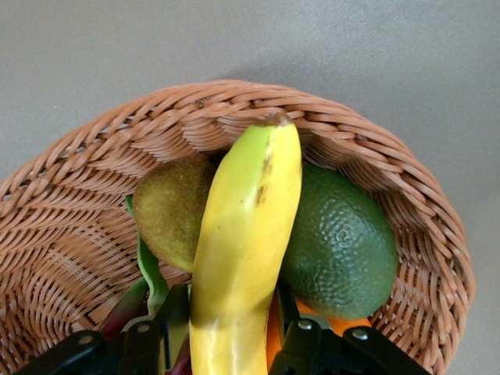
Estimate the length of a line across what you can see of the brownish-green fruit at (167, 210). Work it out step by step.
Physical size ≈ 5.4 cm
Edge pixels: (156, 256), (180, 159)
Size in the image = √((180 − 156)² + (256 − 159)²) = 100 px
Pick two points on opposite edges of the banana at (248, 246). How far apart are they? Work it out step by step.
Physical size ≈ 3.8 cm
Edge pixels: (199, 238), (284, 253)
Size in the image = √((284 − 199)² + (253 − 238)²) = 86 px
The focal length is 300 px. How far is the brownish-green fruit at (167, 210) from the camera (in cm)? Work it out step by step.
Distance from the camera = focal length × physical size ÷ size in the image = 300 × 5.4 ÷ 100 = 16.2 cm
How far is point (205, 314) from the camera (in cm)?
13.5
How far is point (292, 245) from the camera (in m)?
0.144
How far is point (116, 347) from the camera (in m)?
0.110
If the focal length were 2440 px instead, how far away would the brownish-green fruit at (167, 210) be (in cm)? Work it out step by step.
Distance from the camera = focal length × physical size ÷ size in the image = 2440 × 5.4 ÷ 100 = 131.8 cm
